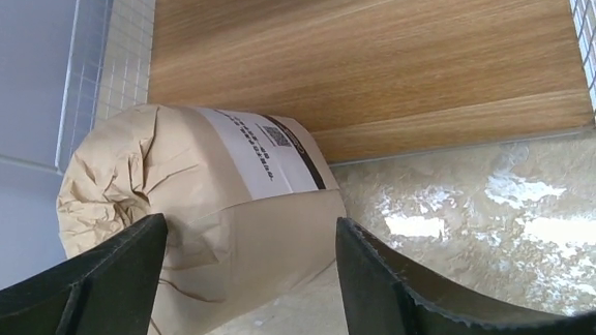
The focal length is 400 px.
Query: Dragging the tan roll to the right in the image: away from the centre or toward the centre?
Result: toward the centre
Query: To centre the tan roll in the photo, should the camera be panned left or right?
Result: left
